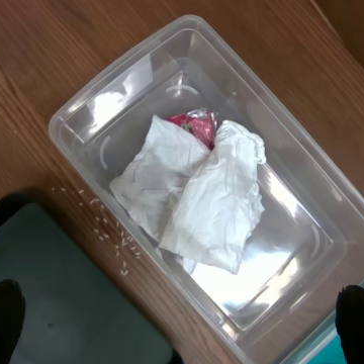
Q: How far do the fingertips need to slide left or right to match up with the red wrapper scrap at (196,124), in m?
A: Right: 0.016m
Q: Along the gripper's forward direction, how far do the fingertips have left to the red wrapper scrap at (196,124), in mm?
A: ~307mm
